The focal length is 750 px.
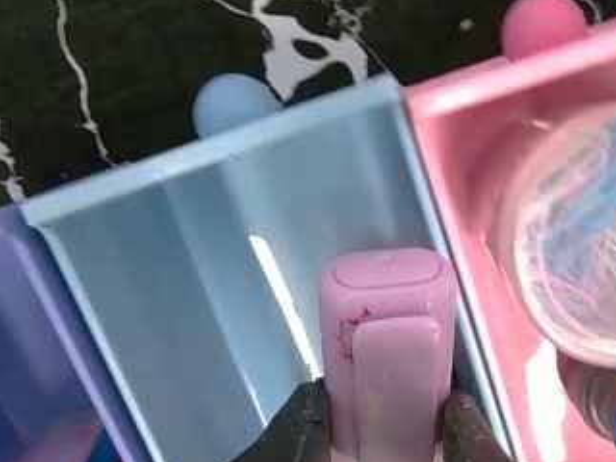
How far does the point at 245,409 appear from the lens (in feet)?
0.746

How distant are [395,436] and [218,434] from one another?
0.274ft

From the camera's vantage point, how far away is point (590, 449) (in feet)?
0.734

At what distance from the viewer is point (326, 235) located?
21.8 cm

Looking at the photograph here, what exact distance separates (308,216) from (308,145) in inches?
0.78

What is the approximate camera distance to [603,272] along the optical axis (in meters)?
0.171

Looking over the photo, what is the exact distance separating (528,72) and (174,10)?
0.371 ft

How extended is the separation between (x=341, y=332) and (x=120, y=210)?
83mm

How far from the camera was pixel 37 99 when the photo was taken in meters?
0.222

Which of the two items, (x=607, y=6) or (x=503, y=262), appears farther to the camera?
(x=607, y=6)

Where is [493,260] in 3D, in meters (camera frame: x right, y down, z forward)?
(0.043, 0.007, 0.172)

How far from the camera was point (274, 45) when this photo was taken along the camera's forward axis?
0.700 ft

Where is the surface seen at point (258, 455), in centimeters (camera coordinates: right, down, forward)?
(-0.7, 3.1, 10.3)

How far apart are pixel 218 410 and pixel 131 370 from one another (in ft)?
0.160

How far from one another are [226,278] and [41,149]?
6.2 cm

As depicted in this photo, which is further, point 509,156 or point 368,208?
point 368,208

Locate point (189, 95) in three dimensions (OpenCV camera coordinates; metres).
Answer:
(-0.032, -0.037, 0.218)

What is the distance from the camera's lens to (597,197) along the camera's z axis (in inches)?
6.63

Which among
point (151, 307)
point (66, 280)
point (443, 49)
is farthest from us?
point (443, 49)

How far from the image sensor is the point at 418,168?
5.72 inches

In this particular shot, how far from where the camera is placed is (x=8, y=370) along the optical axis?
235mm

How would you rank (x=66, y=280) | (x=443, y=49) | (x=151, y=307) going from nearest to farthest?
(x=66, y=280)
(x=151, y=307)
(x=443, y=49)

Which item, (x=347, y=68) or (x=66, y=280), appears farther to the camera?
(x=347, y=68)
